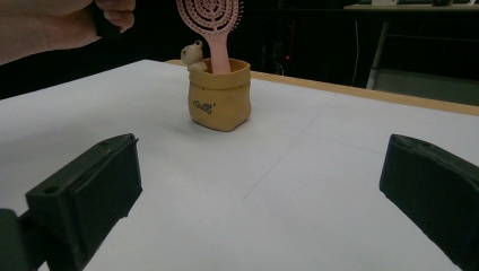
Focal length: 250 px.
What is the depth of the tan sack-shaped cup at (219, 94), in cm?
32.1
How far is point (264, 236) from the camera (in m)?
0.18
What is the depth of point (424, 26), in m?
1.32
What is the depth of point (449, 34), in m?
1.28
